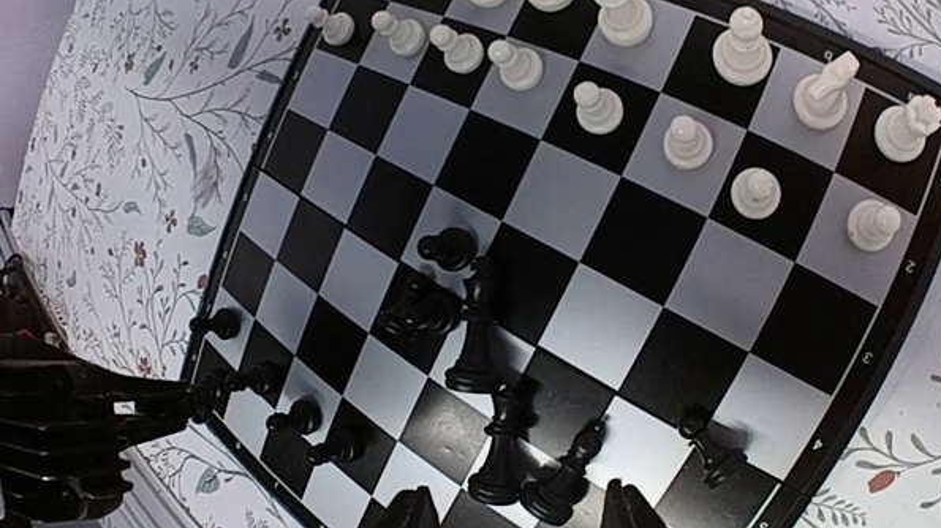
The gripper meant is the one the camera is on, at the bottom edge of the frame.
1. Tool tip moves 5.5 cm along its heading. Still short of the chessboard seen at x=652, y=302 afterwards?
Yes
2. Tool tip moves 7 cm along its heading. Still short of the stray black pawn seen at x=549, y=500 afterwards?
No
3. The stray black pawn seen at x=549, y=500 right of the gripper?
Yes
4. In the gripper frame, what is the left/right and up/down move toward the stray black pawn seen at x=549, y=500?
1.2 cm to the right, 5.8 cm down
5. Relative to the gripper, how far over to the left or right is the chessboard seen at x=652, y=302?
4.5 cm to the right
